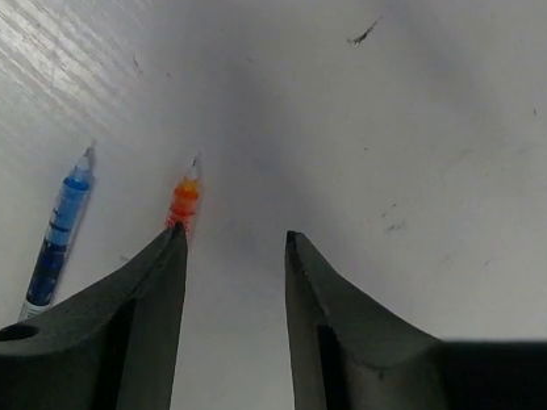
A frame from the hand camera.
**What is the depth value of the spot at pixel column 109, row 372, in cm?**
7 cm

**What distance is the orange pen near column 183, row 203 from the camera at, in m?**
0.19 m

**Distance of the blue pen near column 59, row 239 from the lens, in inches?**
7 in

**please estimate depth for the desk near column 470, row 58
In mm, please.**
185 mm

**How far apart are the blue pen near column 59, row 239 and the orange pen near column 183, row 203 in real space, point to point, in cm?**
5 cm

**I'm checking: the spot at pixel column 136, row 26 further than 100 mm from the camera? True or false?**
true

